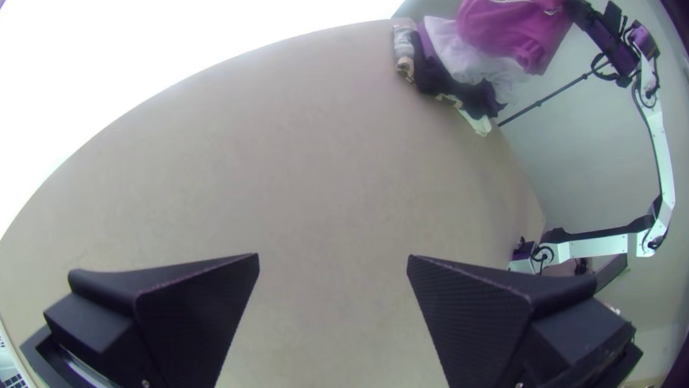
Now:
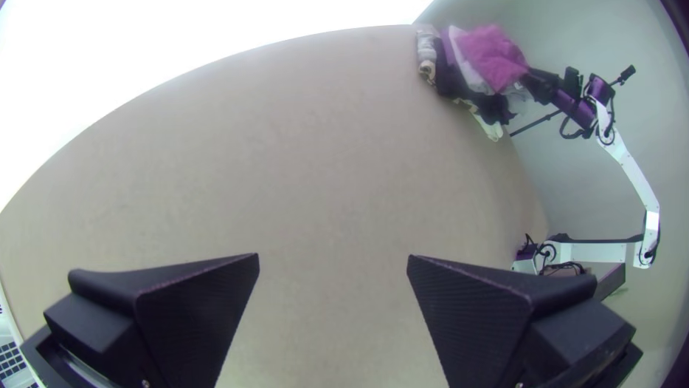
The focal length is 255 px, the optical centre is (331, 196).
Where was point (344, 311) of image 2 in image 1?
[327, 334]
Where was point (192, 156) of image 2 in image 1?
[158, 186]
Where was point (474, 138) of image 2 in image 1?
[461, 135]
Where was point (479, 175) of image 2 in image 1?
[468, 174]
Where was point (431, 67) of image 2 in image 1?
[409, 64]
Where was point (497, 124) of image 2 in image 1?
[485, 118]
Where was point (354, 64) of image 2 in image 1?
[325, 68]
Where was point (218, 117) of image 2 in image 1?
[182, 142]
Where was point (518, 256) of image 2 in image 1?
[514, 255]
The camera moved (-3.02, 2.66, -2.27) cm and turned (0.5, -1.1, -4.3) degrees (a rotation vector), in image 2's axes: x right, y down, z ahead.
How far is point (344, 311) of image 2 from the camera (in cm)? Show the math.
Match in image 1: (327, 334)
Lens distortion: too large to triangulate
Depth ≈ 32.0 cm
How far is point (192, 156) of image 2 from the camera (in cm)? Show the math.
Match in image 1: (158, 186)
Lens distortion: too large to triangulate
Depth ≈ 29.4 cm
